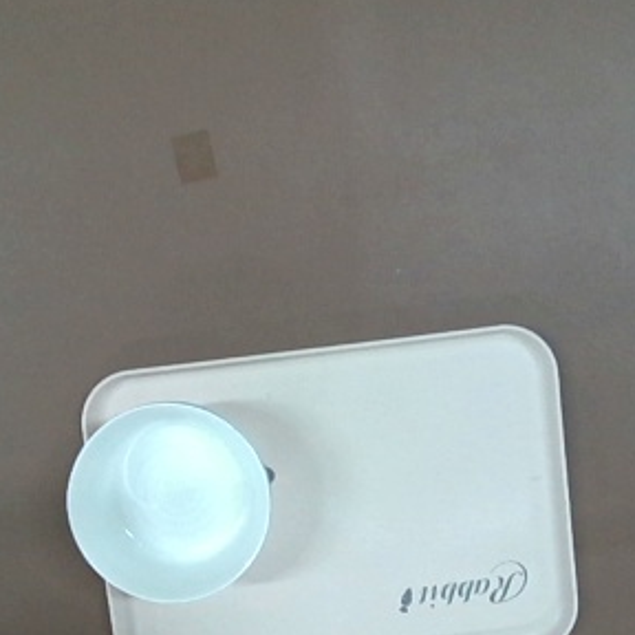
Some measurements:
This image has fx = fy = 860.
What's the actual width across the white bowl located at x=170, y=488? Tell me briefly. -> My estimate is 0.119 m.
